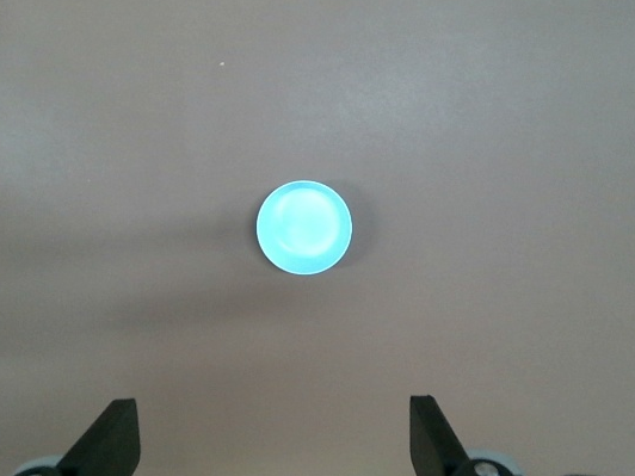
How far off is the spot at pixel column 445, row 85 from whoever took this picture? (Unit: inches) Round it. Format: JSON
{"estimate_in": 23}
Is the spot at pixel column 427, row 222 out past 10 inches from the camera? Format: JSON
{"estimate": true}
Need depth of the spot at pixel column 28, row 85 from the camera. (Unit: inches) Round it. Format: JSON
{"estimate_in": 23}
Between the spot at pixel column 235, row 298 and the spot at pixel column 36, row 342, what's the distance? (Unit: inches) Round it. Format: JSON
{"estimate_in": 12}
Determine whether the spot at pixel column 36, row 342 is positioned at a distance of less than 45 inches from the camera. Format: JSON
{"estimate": true}
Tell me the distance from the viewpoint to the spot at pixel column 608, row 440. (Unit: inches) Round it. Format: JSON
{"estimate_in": 27}
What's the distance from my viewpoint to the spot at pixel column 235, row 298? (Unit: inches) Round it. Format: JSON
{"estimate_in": 25}
